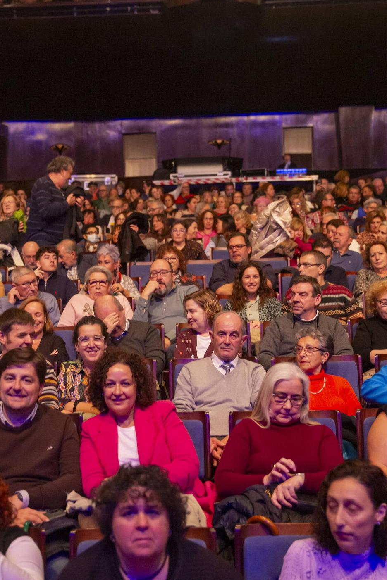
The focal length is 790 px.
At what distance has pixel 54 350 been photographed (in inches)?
148

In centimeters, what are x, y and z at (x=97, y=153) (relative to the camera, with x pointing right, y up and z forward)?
(-184, 261, 1522)

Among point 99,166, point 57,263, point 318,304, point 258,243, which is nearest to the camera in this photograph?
point 318,304

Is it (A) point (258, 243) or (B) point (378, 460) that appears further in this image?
(A) point (258, 243)

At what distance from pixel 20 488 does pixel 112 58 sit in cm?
1179

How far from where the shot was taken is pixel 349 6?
1249 cm

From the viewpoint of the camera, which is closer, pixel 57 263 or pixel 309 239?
pixel 57 263

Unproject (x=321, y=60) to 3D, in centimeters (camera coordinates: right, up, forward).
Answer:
(212, 382, 1345)

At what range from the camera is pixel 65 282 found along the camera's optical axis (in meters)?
5.16

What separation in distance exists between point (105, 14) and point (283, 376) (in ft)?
36.7

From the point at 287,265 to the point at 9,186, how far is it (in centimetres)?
925

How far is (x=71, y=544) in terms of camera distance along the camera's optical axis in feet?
6.68

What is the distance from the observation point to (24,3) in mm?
12638

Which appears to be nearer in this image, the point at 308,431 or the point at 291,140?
the point at 308,431

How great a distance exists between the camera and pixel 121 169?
50.2 feet

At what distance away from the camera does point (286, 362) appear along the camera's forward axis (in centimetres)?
291

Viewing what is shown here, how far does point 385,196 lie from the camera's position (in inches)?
403

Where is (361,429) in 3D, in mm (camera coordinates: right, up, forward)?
(615, -508, 2916)

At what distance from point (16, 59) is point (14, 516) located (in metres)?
12.2

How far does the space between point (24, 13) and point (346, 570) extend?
40.2 feet

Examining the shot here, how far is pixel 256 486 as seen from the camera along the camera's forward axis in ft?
8.04

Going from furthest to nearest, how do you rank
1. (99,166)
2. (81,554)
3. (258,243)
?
(99,166) → (258,243) → (81,554)

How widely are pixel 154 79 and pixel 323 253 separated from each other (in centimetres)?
960
